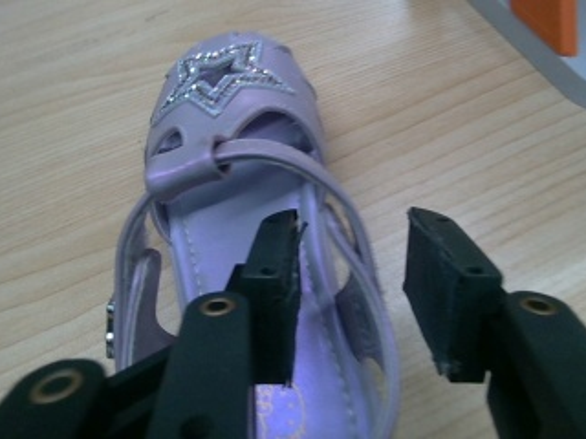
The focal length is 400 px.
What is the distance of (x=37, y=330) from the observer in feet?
0.50

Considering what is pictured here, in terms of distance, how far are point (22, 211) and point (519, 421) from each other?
0.20 metres

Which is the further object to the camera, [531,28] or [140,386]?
[531,28]

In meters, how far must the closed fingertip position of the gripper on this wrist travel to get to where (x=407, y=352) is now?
0.05

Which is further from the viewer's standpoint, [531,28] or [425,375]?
[531,28]

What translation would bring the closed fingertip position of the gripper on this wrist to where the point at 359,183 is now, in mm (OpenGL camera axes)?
(12, 21, -51)

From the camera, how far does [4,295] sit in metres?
0.16

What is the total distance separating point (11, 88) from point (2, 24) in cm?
6.3

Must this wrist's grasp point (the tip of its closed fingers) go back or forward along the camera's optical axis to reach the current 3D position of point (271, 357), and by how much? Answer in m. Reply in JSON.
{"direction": "back", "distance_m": 0.037}

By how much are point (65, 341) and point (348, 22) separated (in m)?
0.20

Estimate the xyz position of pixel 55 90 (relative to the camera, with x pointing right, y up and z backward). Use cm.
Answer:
(-12.6, 6.9, -21.5)

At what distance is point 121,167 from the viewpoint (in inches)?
7.25

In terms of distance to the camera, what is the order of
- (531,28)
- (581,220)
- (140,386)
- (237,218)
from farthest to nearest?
(531,28), (581,220), (237,218), (140,386)

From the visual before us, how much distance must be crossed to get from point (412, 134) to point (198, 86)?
9.2 centimetres

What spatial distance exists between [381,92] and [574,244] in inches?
4.02

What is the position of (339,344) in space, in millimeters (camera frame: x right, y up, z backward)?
(14, -38, -119)

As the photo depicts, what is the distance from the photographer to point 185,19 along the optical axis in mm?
229

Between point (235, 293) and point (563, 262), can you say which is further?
point (563, 262)

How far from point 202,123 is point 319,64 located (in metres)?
0.10

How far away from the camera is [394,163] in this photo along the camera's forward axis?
16.5cm

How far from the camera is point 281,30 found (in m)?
0.21

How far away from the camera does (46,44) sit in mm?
234

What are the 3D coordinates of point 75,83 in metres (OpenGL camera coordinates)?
(-0.115, 0.073, -0.215)

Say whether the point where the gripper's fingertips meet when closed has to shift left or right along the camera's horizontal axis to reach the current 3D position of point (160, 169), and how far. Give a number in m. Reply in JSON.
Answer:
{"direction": "left", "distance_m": 0.052}

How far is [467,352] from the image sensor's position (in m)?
0.07

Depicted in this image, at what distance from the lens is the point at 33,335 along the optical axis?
0.499 feet

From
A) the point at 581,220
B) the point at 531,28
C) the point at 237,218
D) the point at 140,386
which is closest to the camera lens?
the point at 140,386
